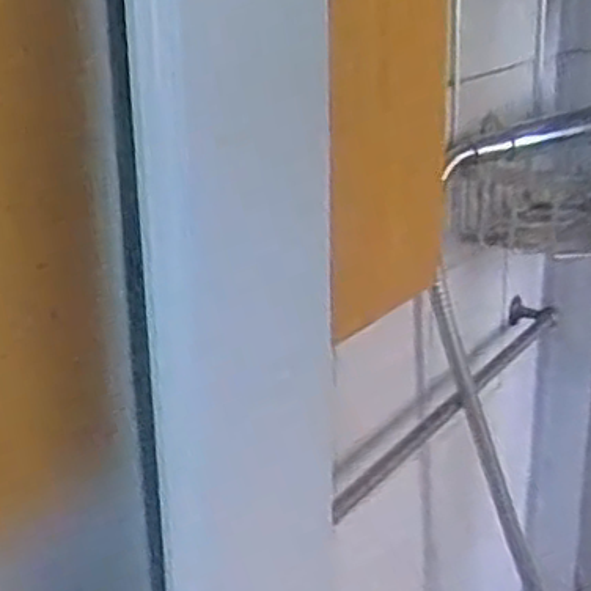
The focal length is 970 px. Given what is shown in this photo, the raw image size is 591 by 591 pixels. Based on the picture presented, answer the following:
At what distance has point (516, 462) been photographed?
1.038 meters

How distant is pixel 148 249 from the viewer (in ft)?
1.117

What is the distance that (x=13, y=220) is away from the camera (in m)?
0.395

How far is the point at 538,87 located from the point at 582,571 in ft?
1.626

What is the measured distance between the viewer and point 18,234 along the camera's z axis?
0.397m

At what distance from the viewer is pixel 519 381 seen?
999 mm

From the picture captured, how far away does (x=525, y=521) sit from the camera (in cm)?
105.7

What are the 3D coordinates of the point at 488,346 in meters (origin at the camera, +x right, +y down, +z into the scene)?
(0.178, 0.047, 0.917)

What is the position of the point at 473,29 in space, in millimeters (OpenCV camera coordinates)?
(144, -218, 798)

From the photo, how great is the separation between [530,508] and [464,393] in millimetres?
367

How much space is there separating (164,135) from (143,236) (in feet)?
0.119

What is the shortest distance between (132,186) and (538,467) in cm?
79.0

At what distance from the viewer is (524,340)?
2.950 feet

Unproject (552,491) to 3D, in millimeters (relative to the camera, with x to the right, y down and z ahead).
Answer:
(265, 203, 1028)

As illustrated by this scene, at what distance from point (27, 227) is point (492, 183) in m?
0.442

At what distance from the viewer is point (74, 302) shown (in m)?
0.403

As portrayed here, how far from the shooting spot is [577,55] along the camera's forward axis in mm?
925
